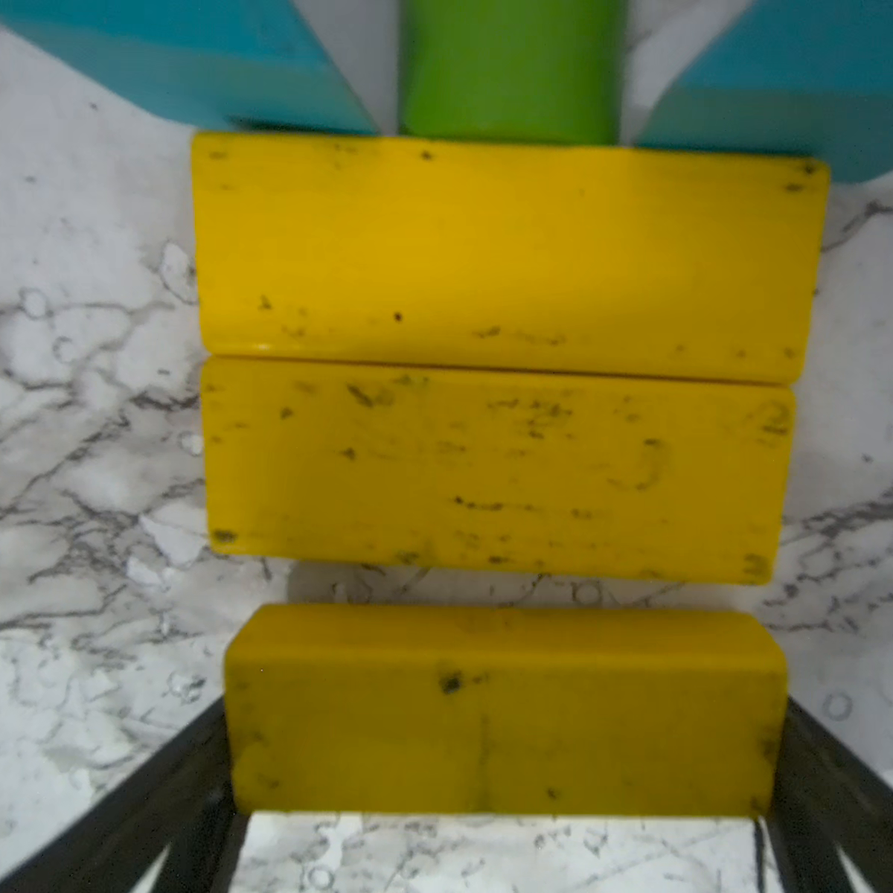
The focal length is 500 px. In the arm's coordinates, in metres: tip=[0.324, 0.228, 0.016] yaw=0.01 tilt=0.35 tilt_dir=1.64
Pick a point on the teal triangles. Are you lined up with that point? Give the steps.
Teal triangles: pixel (181, 54)
Spot straight below the gripper: (512, 720)
Error right in the image ≈ -0.037 m
Error up in the image ≈ 0.095 m
Image right, in the arm's axes = (cos(yaw), sin(yaw)) = (cos(0.01), sin(0.01)) = (1.000, 0.010)
Image up, in the arm's axes = (-sin(yaw), cos(yaw)) = (-0.010, 1.000)
Move = error right × image right + error up × image up = -0.037 × (1.000, 0.010) + 0.095 × (-0.010, 1.000) = (-0.038, 0.095) m
Goal = tip + move = (0.324, 0.228) + (-0.038, 0.095) = (0.286, 0.323) m
Distance to move = √((-0.038)² + 0.095²) = 0.102 m
Lined up (within 0.02 m)? 0.102 ≥ 0.02, so no
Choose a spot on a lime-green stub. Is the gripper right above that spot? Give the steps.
Lime-green stub: pixel (507, 69)
Spot straight below the gripper: (512, 720)
Error right in the image ≈ 0.000 m
Error up in the image ≈ 0.099 m
Image right, in the arm's axes = (cos(yaw), sin(yaw)) = (cos(0.01), sin(0.01)) = (1.000, 0.010)
Image up, in the arm's axes = (-sin(yaw), cos(yaw)) = (-0.010, 1.000)
Move = error right × image right + error up × image up = 0.000 × (1.000, 0.010) + 0.099 × (-0.010, 1.000) = (-0.001, 0.099) m
Goal = tip + move = (0.324, 0.228) + (-0.001, 0.099) = (0.323, 0.327) m
Distance to move = √((-0.001)² + 0.099²) = 0.099 m
Lined up (within 0.02 m)? 0.099 ≥ 0.02, so no
